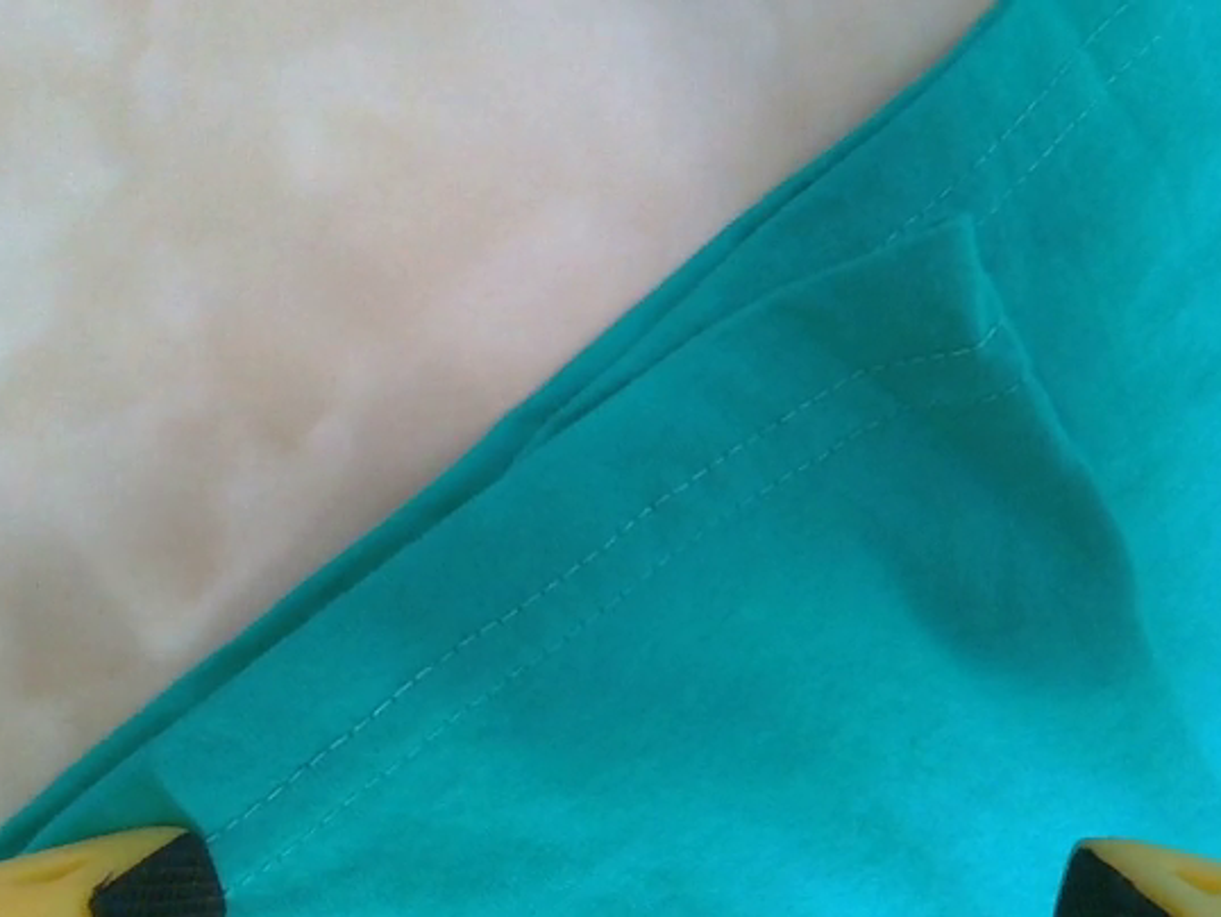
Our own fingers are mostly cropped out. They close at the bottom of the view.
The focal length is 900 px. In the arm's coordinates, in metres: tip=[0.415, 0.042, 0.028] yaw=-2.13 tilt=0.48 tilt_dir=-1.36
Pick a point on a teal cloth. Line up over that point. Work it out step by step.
Teal cloth: at (915, 561)
Spot straight below the gripper: (588, 827)
Error right in the picture ≈ 0.045 m
Error up in the picture ≈ 0.030 m
Picture right, in the arm's axes = (cos(yaw), sin(yaw)) = (cos(-2.13), sin(-2.13)) = (-0.531, -0.848)
Picture up, in the arm's axes = (-sin(yaw), cos(yaw)) = (0.848, -0.531)
Move = error right × picture right + error up × picture up = 0.045 × (-0.531, -0.848) + 0.030 × (0.848, -0.531) = (0.002, -0.054) m
Goal = tip + move = (0.415, 0.042) + (0.002, -0.054) = (0.417, -0.012) m
Distance to move = √(0.002² + (-0.054)²) = 0.054 m
Lined up before moving (within 0.02 m)? 0.054 ≥ 0.02, so no
